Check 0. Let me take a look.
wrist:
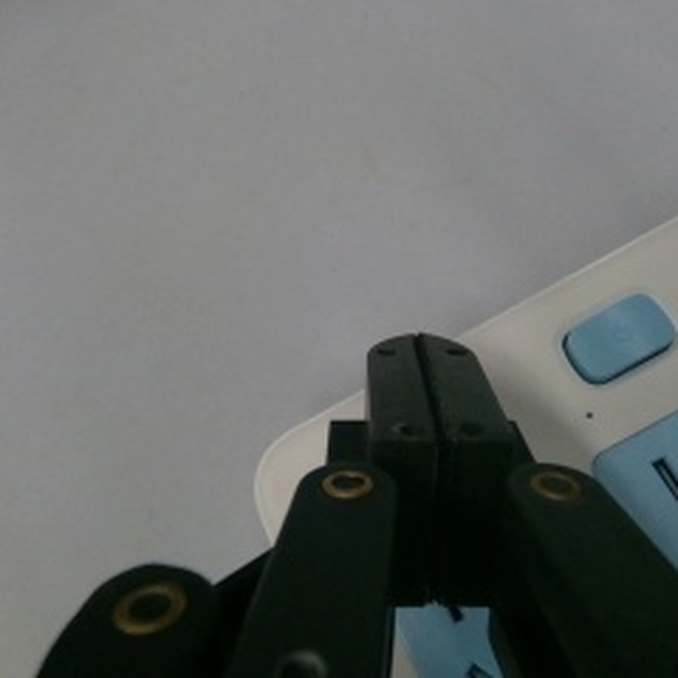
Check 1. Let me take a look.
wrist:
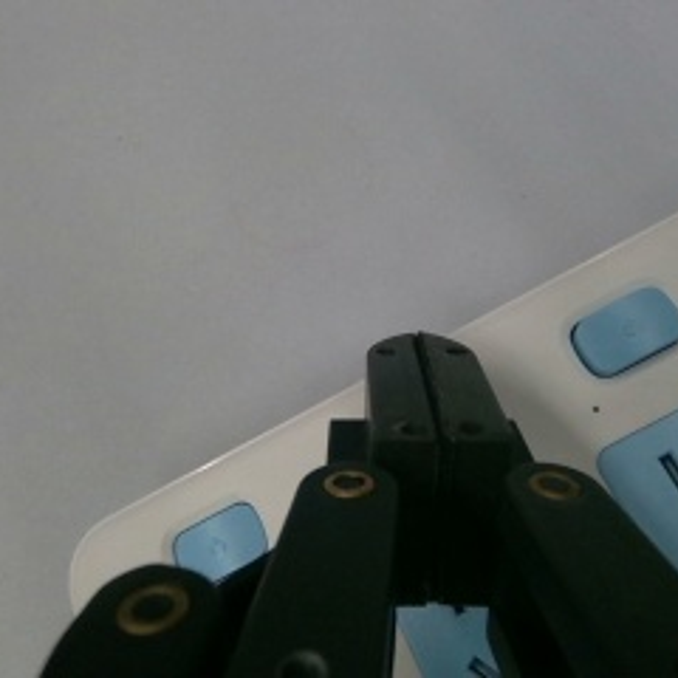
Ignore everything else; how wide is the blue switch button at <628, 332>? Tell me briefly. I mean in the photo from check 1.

The width of the blue switch button at <628, 332> is 1.2 cm.

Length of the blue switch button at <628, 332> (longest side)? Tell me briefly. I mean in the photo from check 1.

The physical length of the blue switch button at <628, 332> comes to roughly 1.9 cm.

